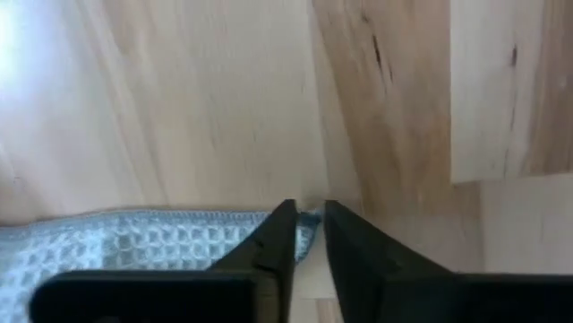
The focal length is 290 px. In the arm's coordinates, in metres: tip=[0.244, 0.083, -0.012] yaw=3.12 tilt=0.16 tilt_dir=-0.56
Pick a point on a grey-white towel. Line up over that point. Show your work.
Grey-white towel: at (310, 218)
Where the gripper would land: (316, 207)
Error right in the picture ≈ -0.002 m
Error up in the picture ≈ -0.003 m
Picture right, in the arm's axes = (cos(yaw), sin(yaw)) = (cos(3.12), sin(3.12)) = (-1.000, 0.022)
Picture up, in the arm's axes = (-sin(yaw), cos(yaw)) = (-0.022, -1.000)
Move = error right × picture right + error up × picture up = -0.002 × (-1.000, 0.022) + (-0.003) × (-0.022, -1.000) = (0.002, 0.003) m
Target = tip + move = (0.244, 0.083) + (0.002, 0.003) = (0.246, 0.086) m
Distance to move = √(0.002² + 0.003²) = 0.004 m
Lined up to begin with (within 0.02 m)? 0.004 < 0.02, so yes
